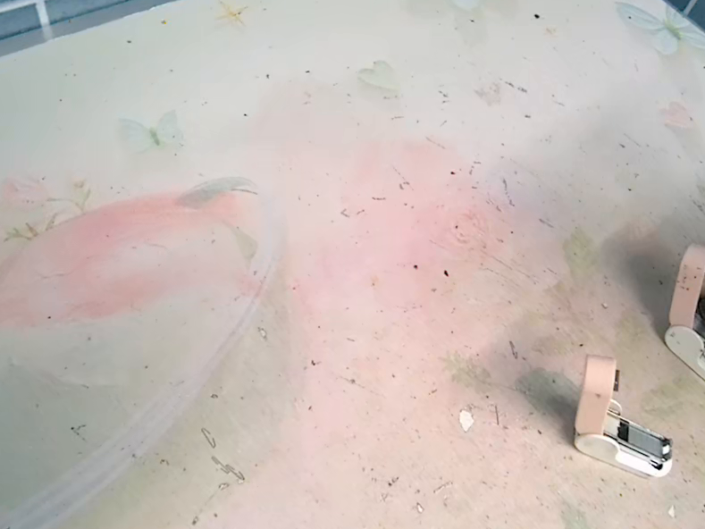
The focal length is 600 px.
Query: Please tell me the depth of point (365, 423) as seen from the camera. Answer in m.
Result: 0.358 meters
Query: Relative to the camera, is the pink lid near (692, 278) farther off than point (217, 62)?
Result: no
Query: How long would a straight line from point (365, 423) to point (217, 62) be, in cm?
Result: 29.7 centimeters
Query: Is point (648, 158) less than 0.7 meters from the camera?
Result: yes
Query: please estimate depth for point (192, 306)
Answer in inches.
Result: 14.8 inches
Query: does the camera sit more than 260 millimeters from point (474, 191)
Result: yes
